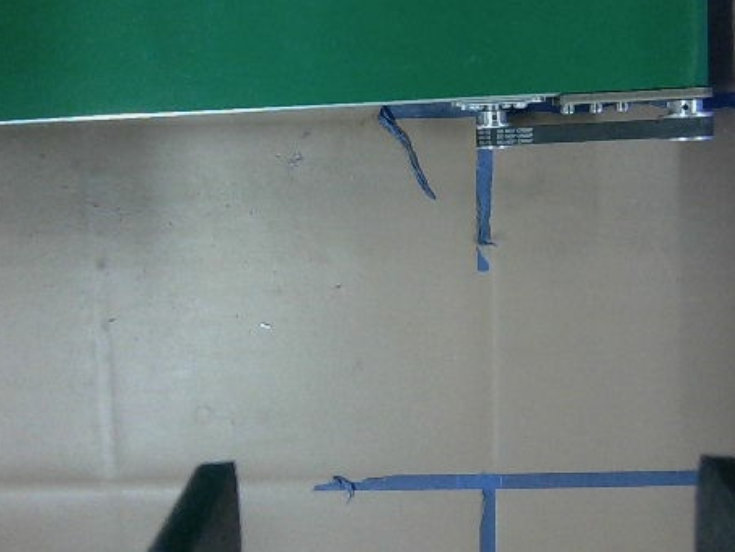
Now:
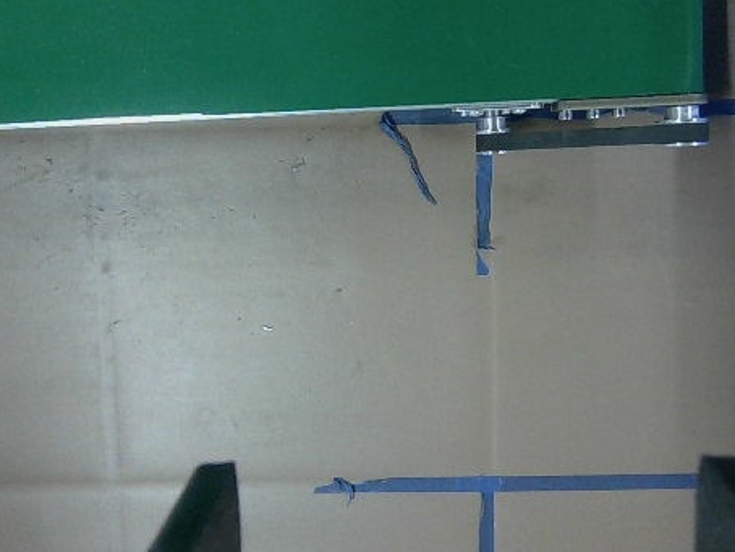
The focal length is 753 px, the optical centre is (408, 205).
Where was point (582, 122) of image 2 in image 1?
[584, 116]
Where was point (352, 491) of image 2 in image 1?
[351, 489]
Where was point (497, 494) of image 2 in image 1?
[498, 492]
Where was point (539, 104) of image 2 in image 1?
[541, 98]
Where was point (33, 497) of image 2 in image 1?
[29, 496]
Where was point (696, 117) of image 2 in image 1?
[701, 111]
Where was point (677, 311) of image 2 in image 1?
[680, 307]
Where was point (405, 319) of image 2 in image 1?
[405, 316]
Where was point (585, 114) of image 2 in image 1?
[587, 108]
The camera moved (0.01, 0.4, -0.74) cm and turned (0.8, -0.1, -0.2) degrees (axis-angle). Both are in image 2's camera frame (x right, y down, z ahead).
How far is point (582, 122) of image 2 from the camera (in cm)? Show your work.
In image 1: (584, 116)
Lens distortion: small
Without the rotation = (584, 116) rotated by (-0.8, 0.1, 0.2) degrees = (585, 127)
Disparity in y = 127 - 122 = 5 px, too small to triangulate
Depth ~ 41.0 cm
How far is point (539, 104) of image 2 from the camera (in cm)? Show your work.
In image 1: (541, 98)
Lens distortion: small
Without the rotation = (541, 98) rotated by (-0.8, 0.1, 0.2) degrees = (542, 109)
Disparity in y = 109 - 104 = 5 px, too small to triangulate
Depth ~ 40.0 cm
